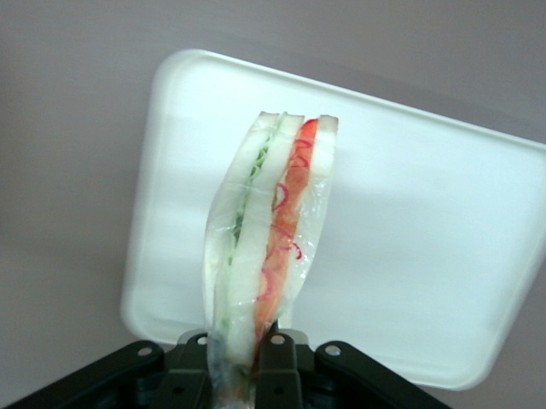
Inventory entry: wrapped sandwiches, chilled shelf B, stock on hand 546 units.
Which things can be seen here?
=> A wrapped sandwich, a white tray, a black gripper and a grey surface.
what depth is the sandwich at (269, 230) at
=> 12.9 cm
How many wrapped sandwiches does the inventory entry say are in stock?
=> The entry lists 546 units in stock.
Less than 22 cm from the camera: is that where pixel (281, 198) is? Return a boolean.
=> true
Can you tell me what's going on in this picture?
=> A black gripper is at a plastic-wrapped sandwich, with a white rectangular tray behind it on a plain grey surface.
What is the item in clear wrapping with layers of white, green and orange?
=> It looks like a wrapped sandwich.
